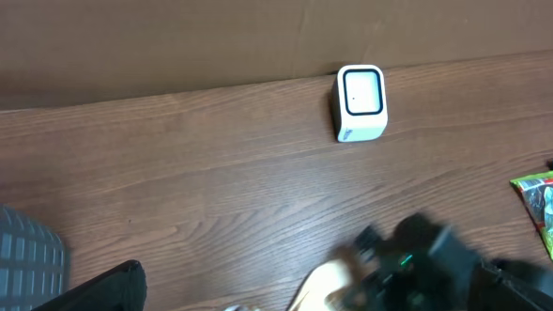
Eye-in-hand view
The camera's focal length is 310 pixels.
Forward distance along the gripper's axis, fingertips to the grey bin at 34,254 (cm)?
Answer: Approximately 20.7 cm
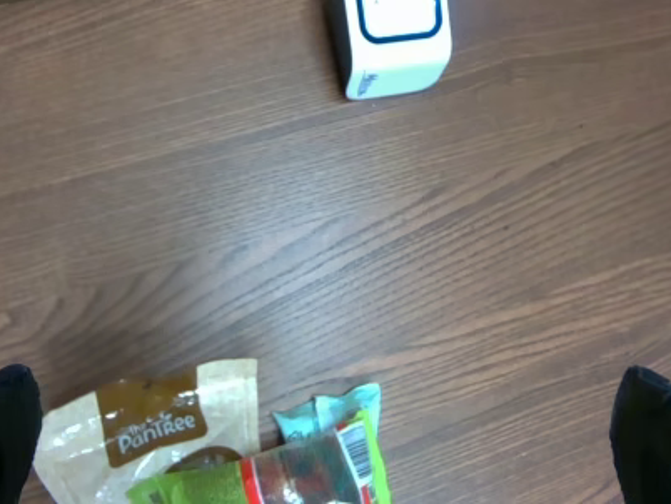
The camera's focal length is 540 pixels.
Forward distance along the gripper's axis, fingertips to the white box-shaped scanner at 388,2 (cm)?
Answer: Approximately 39.7 cm
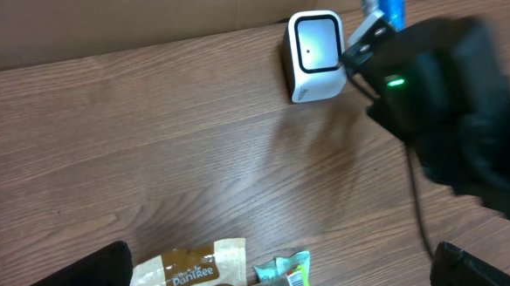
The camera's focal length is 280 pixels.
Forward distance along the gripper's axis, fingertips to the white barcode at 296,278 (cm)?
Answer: Approximately 19.9 cm
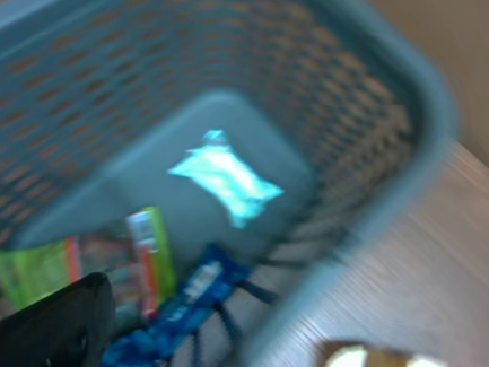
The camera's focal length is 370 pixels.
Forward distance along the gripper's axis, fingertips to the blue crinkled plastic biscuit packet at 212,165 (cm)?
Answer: Approximately 37.4 cm
